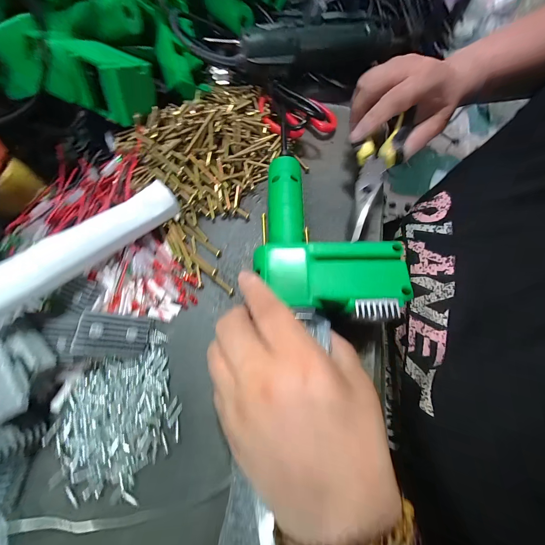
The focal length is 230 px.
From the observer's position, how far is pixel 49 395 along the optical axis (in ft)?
0.591

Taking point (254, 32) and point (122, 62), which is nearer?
point (122, 62)

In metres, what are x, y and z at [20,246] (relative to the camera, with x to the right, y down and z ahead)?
(-0.230, -0.024, 0.213)

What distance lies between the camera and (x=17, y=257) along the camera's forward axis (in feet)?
0.523

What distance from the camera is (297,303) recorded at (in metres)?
0.162

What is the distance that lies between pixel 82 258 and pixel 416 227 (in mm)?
284

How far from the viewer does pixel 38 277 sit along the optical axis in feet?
0.534

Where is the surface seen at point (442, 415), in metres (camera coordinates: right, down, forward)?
(0.152, 0.128, 0.209)

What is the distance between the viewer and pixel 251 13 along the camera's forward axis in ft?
1.048

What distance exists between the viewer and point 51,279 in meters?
0.167

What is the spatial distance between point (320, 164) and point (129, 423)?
32.0 centimetres

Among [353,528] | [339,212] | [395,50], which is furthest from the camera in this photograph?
[395,50]

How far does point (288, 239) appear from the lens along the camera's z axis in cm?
18.4

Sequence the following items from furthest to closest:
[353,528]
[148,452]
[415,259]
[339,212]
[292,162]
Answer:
1. [339,212]
2. [292,162]
3. [415,259]
4. [148,452]
5. [353,528]

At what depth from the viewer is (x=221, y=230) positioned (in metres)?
0.244

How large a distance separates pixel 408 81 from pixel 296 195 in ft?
0.499

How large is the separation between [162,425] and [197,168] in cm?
23.4

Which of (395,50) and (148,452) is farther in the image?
(395,50)

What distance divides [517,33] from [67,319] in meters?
0.511

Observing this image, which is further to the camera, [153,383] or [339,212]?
[339,212]

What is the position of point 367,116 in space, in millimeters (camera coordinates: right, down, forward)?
(92, -152, 227)

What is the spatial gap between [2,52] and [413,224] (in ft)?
1.428

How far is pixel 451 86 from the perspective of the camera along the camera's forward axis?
223 mm
